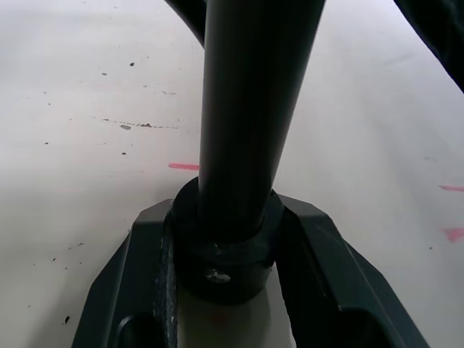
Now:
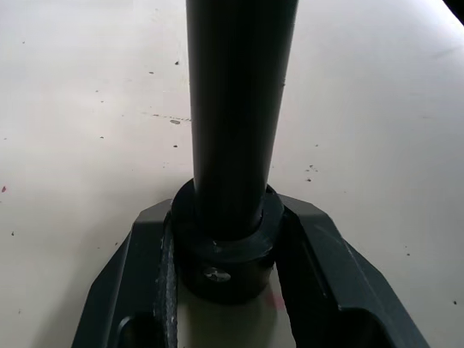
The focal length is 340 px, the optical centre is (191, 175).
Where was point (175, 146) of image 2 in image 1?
[124, 153]
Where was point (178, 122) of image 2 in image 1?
[129, 127]
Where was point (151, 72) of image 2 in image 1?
[104, 73]
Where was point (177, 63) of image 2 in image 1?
[132, 64]
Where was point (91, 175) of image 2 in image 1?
[32, 184]
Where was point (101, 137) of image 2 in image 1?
[46, 143]
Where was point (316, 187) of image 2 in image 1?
hidden
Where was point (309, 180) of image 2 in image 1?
hidden
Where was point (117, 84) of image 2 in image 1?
[67, 86]
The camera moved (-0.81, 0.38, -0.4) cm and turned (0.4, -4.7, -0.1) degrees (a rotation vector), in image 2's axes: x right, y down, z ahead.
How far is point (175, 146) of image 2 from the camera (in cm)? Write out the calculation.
In image 1: (124, 153)
Lens distortion: small
Corrected for the turn = (124, 153) rotated by (-0.4, 4.7, 0.1) degrees = (153, 156)
Disparity in x = 153 − 175 = -22 px
Pixels from centre = 153 − 191 = -38 px
Depth = (focal length × move right − pixels from centre × move ahead) ÷ disparity = (340 × (-0.81) − (-38) × (-0.4)) ÷ (-22) = (-275.4 − 15.2) ÷ (-22) = -290.6 ÷ (-22) = 13.2 cm
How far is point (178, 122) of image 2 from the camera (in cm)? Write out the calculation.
In image 1: (129, 127)
Lens distortion: small
Corrected for the turn = (129, 127) rotated by (-0.4, 4.7, 0.1) degrees = (158, 130)
Disparity in x = 158 − 178 = -20 px
Pixels from centre = 158 − 191 = -33 px
Depth = (focal length × move right − pixels from centre × move ahead) ÷ disparity = (340 × (-0.81) − (-33) × (-0.4)) ÷ (-20) = (-275.4 − 13.2) ÷ (-20) = -288.6 ÷ (-20) = 14.4 cm
